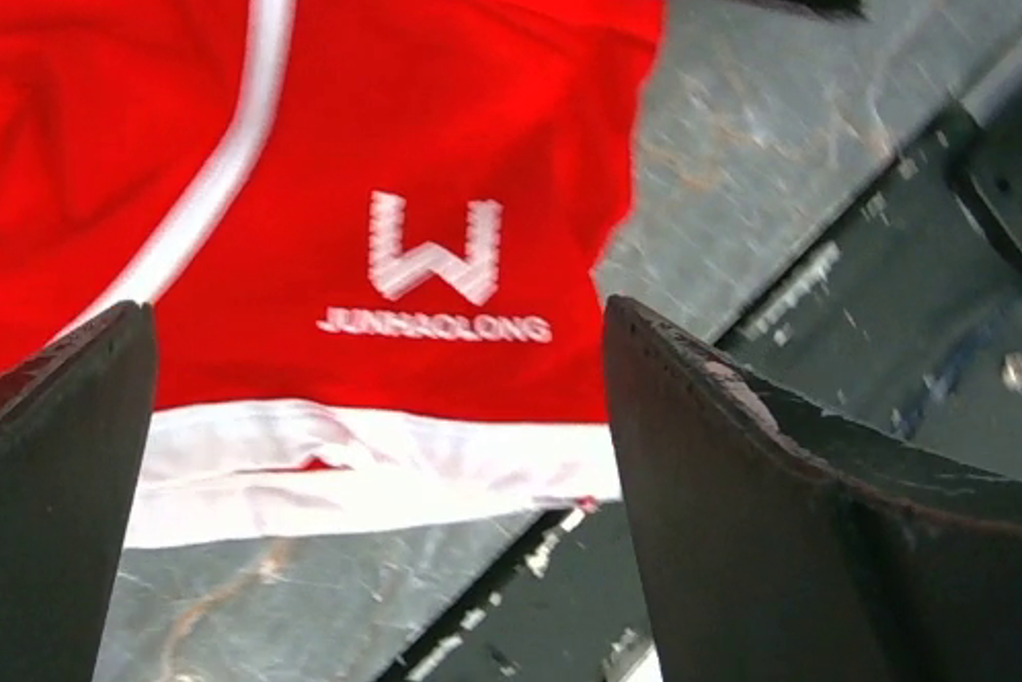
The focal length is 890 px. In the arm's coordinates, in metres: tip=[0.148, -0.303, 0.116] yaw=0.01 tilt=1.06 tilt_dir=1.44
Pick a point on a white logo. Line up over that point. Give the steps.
White logo: pixel (401, 268)
Where the gripper would land: (295, 333)
Error right in the image ≈ 0.030 m
Error up in the image ≈ 0.018 m
Image right, in the arm's axes = (cos(yaw), sin(yaw)) = (cos(0.01), sin(0.01)) = (1.000, 0.010)
Image up, in the arm's axes = (-sin(yaw), cos(yaw)) = (-0.010, 1.000)
Move = error right × image right + error up × image up = 0.030 × (1.000, 0.010) + 0.018 × (-0.010, 1.000) = (0.030, 0.018) m
Target = tip + move = (0.148, -0.303) + (0.030, 0.018) = (0.178, -0.285) m
Distance to move = √(0.030² + 0.018²) = 0.035 m
Lined up to begin with (within 0.02 m)? 0.035 ≥ 0.02, so no
